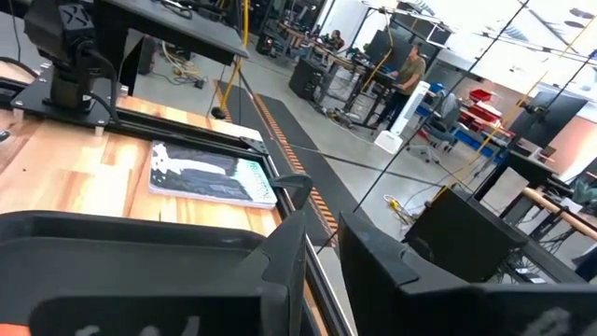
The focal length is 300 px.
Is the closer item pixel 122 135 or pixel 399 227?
pixel 122 135

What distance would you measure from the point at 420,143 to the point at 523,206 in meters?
3.091

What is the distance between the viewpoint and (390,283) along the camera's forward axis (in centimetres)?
6.2

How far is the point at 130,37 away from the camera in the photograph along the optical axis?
0.889m

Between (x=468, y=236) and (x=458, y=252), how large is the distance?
0.433ft

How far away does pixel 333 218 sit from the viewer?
2247 millimetres

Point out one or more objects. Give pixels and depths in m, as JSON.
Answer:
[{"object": "person", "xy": [409, 69], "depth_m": 3.905}]

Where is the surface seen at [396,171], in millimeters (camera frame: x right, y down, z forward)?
(1283, 15, 3845)

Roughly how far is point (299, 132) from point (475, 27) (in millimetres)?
3645

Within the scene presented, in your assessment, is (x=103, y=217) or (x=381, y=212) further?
(x=381, y=212)

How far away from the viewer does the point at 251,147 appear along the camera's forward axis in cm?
69.4

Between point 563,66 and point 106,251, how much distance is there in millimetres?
6014

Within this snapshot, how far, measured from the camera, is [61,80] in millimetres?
476

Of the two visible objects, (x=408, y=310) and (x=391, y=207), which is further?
(x=391, y=207)

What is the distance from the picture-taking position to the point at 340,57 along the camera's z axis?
4351mm

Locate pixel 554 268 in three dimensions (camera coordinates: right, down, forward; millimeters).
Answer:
(1779, 676, 2058)

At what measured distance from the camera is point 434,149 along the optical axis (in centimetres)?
515.8

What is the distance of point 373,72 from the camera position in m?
3.944
